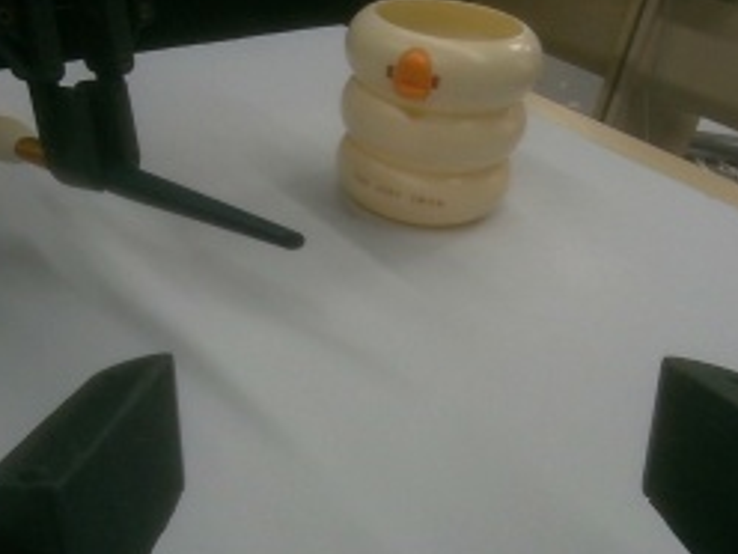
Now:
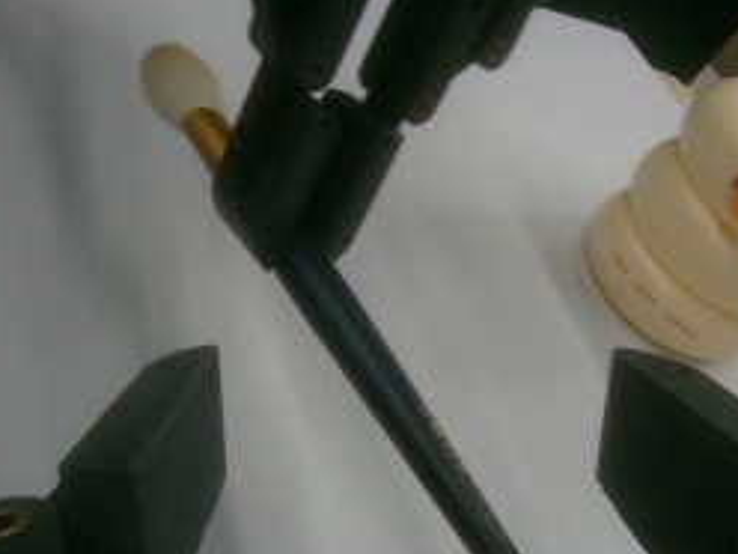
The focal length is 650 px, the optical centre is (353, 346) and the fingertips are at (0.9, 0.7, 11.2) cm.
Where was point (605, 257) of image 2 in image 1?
[352, 182]
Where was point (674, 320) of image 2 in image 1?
[419, 199]
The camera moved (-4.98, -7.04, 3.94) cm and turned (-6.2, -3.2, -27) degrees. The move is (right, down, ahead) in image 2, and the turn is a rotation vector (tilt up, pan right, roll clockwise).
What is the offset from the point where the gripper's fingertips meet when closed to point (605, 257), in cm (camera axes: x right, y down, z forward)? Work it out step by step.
In image 1: (352, 182)
Lens distortion: small
Corrected for the turn = (352, 182) rotated by (6.2, 3.2, 27) degrees = (482, 133)
Shift in y = 133 - 257 = -124 px
Pixels from centre = 133 - 346 = -213 px
Depth = (focal length * move down - pixels from centre * move ahead) / shift = (650 * (-7.04) - (-213) * 3.94) / (-124) = (-4576 - (-839.22)) / (-124) = -3736.78 / (-124) = 30.1 cm
Right of the camera = (x - centre x) * depth / focal length = (605 - 353) * 30.1 / 650 = 11.7 cm
Down from the camera = (y - centre y) * depth / focal length = (257 - 346) * 30.1 / 650 = -4.1 cm
Offset = (right, down, depth) - fingertips = (11.7, -4.1, 30.1) - (0.9, 0.7, 11.2) = (10.8, -4.8, 18.9) cm
Between the fingers? no
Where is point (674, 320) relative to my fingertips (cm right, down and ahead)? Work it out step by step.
In image 1: (419, 199)
Lens distortion: small
Corrected for the turn = (419, 199) rotated by (6.2, 3.2, 27) degrees = (536, 181)
Shift in y = 181 - 320 = -139 px
Pixels from centre = 181 - 346 = -165 px
Depth = (focal length * move down - pixels from centre * move ahead) / shift = (650 * (-7.04) - (-165) * 3.94) / (-139) = (-4576 - (-650.1)) / (-139) = -3925.9 / (-139) = 28.2 cm
Right of the camera = (x - centre x) * depth / focal length = (674 - 353) * 28.2 / 650 = 13.9 cm
Down from the camera = (y - centre y) * depth / focal length = (320 - 346) * 28.2 / 650 = -1.1 cm
Offset = (right, down, depth) - fingertips = (13.9, -1.1, 28.2) - (0.9, 0.7, 11.2) = (13.0, -1.8, 17.0) cm
Between the fingers? no
